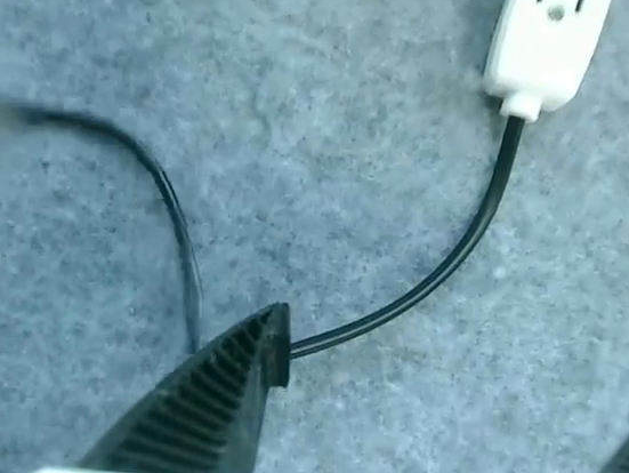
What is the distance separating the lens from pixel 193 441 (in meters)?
0.087

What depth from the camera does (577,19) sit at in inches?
5.88

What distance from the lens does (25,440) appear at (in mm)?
151

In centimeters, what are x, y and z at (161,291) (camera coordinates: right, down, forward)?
(-4.7, 1.7, 16.0)

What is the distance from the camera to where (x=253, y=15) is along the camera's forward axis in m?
0.177

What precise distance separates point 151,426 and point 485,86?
0.137 metres

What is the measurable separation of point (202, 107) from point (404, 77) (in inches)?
2.71

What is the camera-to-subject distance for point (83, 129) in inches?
6.59

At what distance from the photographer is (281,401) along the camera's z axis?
15.6 centimetres

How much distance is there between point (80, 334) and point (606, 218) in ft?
0.557

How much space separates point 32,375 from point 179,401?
85mm

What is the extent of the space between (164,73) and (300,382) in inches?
4.28

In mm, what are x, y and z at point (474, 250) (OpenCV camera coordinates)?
(51, 5, 164)

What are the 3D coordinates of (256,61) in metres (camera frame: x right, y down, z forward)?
(-0.020, -0.059, 0.174)

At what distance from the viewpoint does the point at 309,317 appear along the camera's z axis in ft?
0.524

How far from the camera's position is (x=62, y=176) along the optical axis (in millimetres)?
165

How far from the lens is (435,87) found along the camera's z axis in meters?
0.174

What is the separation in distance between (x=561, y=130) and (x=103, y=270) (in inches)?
6.12
